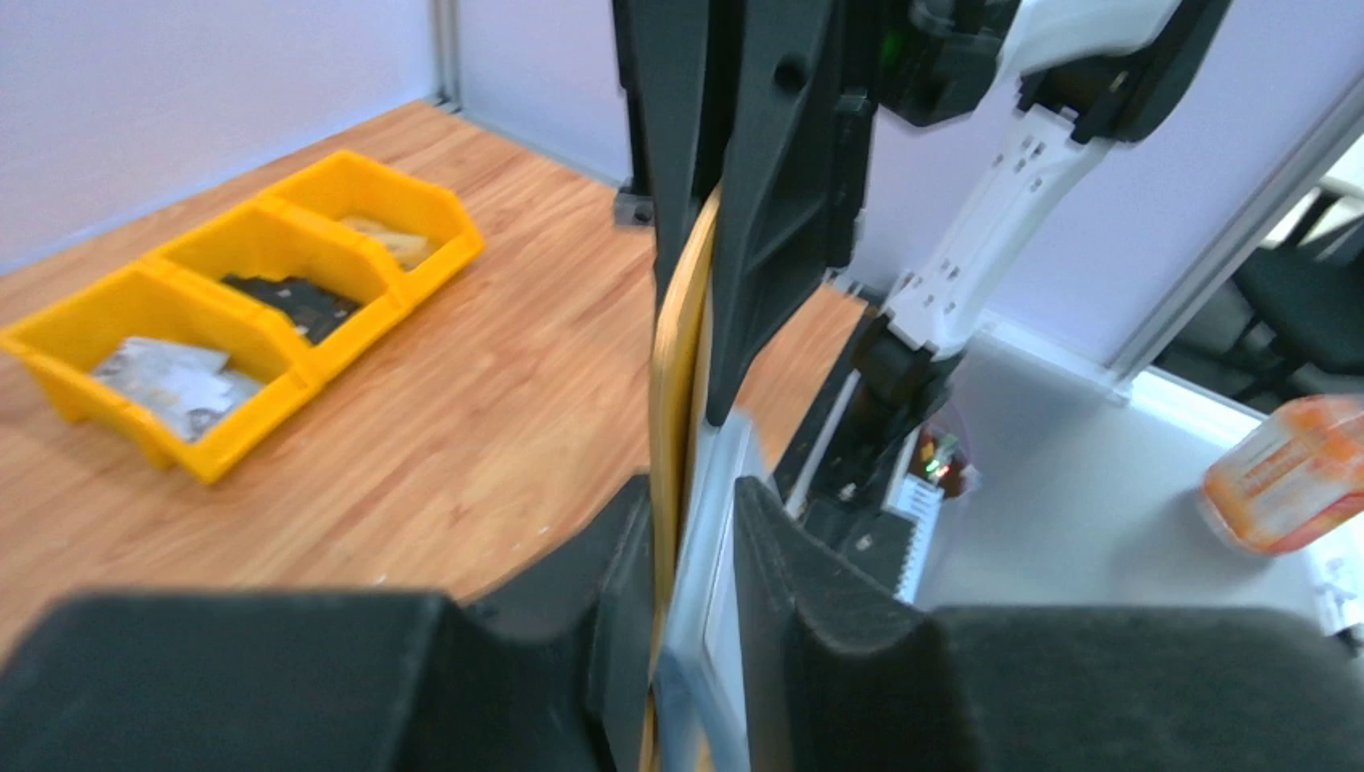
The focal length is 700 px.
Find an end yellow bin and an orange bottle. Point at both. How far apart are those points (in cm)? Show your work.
End yellow bin: pixel (134, 304), depth: about 57.8 cm
Orange bottle: pixel (1285, 483), depth: about 64.4 cm
Offset across the image: about 104.0 cm
Depth offset = 64.4 - 57.8 = 6.6 cm
Total distance = sqrt(offset across the image^2 + depth offset^2) = sqrt(104.0^2 + 6.6^2) = 104.2 cm
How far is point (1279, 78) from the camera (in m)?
0.629
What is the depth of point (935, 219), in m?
0.860
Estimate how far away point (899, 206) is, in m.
0.870
